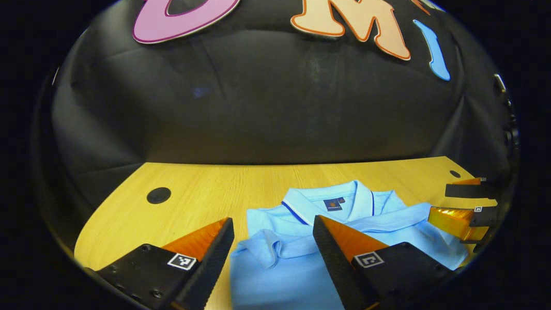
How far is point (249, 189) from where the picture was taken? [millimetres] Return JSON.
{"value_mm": 302}
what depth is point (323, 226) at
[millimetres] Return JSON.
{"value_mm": 126}
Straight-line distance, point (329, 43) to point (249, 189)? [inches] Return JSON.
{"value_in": 14.3}
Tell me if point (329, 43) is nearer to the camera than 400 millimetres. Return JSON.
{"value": true}
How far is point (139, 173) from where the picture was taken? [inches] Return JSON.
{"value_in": 12.6}
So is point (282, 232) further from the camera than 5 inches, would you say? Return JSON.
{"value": true}
